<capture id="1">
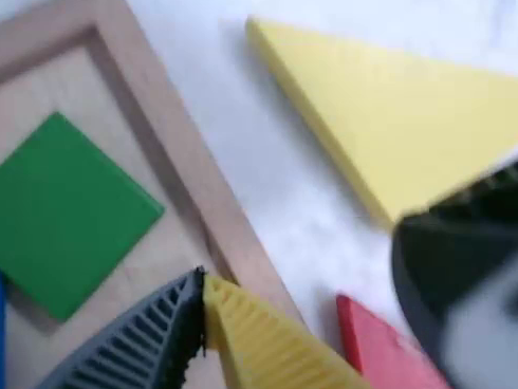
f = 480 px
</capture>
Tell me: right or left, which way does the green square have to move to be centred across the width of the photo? right
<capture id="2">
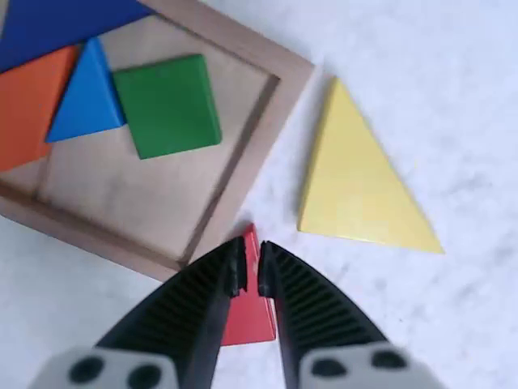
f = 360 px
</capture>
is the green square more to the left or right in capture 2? left
